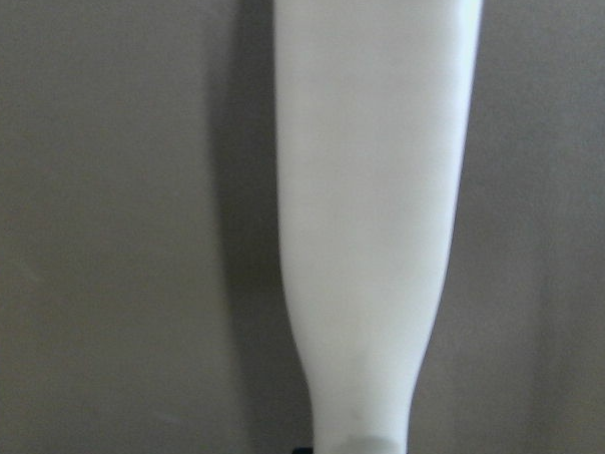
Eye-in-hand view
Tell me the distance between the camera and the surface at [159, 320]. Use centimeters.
17.1
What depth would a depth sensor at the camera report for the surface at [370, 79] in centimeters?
12.1
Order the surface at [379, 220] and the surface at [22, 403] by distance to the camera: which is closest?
surface at [379, 220]
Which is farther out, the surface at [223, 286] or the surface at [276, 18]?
surface at [223, 286]
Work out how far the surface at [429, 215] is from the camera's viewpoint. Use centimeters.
12.8
